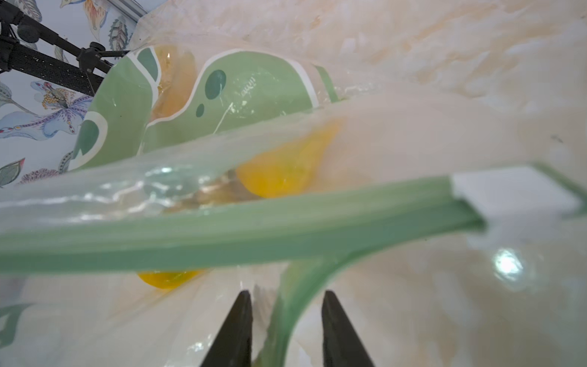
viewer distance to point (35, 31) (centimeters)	34.4
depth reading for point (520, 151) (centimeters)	13.2
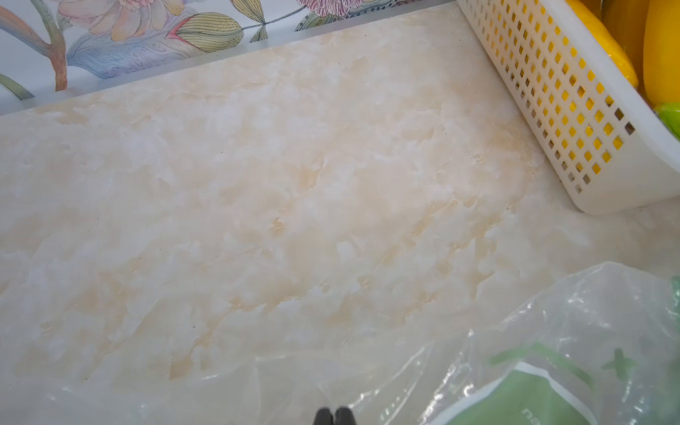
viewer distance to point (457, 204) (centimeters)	28.0
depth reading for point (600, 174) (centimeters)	23.7
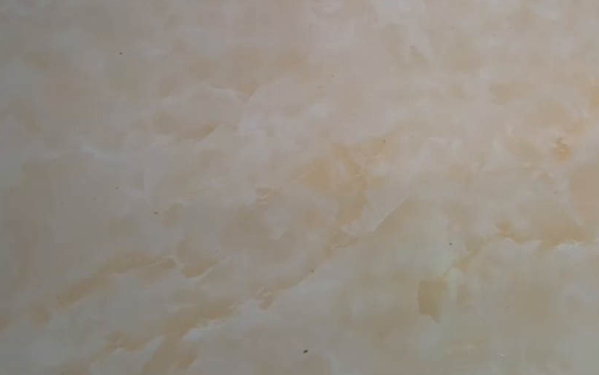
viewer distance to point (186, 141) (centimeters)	28.4
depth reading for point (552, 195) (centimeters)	24.5
